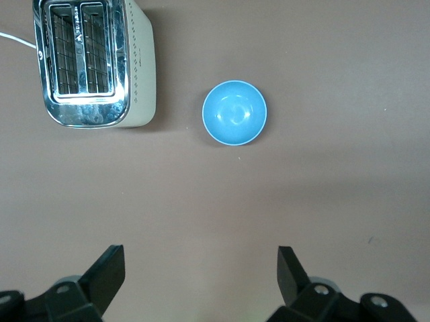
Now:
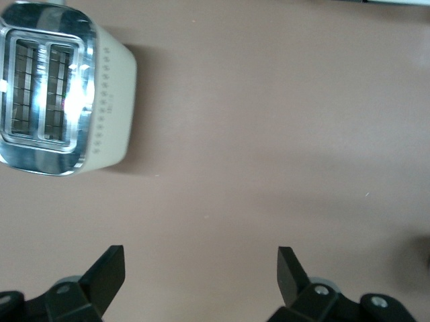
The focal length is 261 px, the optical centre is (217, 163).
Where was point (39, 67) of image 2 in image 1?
[76, 28]
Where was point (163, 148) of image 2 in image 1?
[188, 101]
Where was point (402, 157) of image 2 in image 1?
[411, 69]
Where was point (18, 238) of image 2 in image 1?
[69, 209]
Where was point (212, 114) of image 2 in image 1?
[228, 60]
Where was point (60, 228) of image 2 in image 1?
[106, 193]
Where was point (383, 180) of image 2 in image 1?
[396, 94]
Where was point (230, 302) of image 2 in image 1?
[273, 234]
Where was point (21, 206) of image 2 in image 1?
[67, 179]
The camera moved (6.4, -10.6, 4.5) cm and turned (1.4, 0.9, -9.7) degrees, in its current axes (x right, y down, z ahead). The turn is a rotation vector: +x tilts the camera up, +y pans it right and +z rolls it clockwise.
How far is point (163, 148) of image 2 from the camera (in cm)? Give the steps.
In image 1: (188, 101)
Lens distortion: small
Without the rotation = (188, 101) rotated by (-1.4, -0.9, 9.7) degrees = (194, 103)
Parallax in y = 103 - 148 = -45 px
Pixels from centre = 103 - 163 = -60 px
Depth = (focal length × move down - pixels from centre × move ahead) / parallax = (261 × (-10.6) - (-60) × 4.5) / (-45) = (-2766.6 - (-270)) / (-45) = -2496.6 / (-45) = 55.5 cm
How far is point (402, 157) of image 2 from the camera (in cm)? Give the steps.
In image 1: (411, 69)
Lens distortion: small
Without the rotation = (411, 69) rotated by (-1.4, -0.9, 9.7) degrees = (416, 110)
Parallax in y = 110 - 157 = -47 px
Pixels from centre = 110 - 163 = -53 px
Depth = (focal length × move down - pixels from centre × move ahead) / parallax = (261 × (-10.6) - (-53) × 4.5) / (-47) = (-2766.6 - (-238.5)) / (-47) = -2528.1 / (-47) = 53.8 cm
